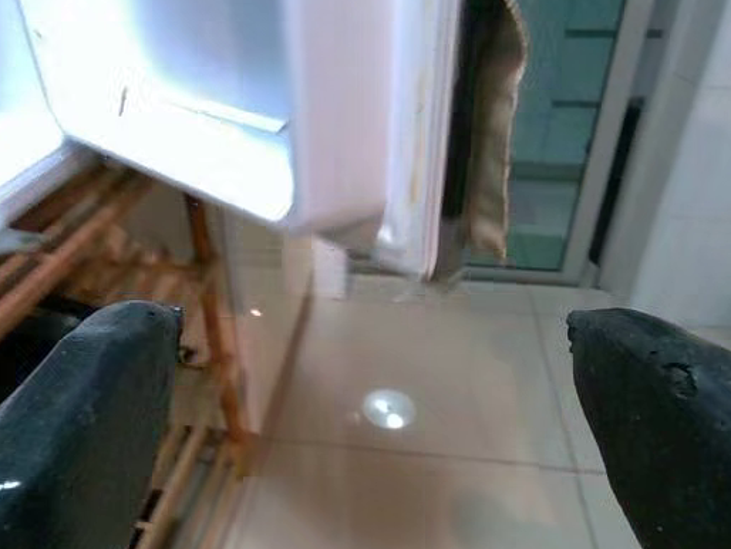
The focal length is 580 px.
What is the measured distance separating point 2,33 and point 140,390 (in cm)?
58.2

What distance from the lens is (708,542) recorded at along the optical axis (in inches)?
2.74

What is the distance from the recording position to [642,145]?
1190mm

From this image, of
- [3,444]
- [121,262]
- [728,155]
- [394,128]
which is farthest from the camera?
[728,155]

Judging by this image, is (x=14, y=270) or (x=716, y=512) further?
(x=14, y=270)

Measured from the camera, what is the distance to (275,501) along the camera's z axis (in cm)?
92.2

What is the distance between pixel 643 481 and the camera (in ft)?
0.268

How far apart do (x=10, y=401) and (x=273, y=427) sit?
101.5 centimetres

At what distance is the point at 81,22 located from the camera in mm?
499

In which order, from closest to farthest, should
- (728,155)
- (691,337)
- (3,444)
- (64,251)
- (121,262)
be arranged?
(3,444) → (691,337) → (64,251) → (121,262) → (728,155)

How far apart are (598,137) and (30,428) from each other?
130.1 centimetres

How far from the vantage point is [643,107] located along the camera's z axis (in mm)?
1182

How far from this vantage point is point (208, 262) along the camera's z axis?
768 millimetres

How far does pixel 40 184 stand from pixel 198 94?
0.157 metres

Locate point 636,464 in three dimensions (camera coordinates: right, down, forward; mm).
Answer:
(38, 27, 83)

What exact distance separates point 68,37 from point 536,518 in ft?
2.929

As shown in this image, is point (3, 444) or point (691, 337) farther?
point (691, 337)

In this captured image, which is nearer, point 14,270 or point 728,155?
point 14,270

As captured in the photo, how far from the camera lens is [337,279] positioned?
130.0cm

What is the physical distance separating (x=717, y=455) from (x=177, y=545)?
892 millimetres

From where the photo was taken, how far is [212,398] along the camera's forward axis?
2.799ft

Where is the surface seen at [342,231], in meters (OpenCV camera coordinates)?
(-0.016, -0.028, 0.378)

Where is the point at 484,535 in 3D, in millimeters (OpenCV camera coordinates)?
(179, 395, 886)
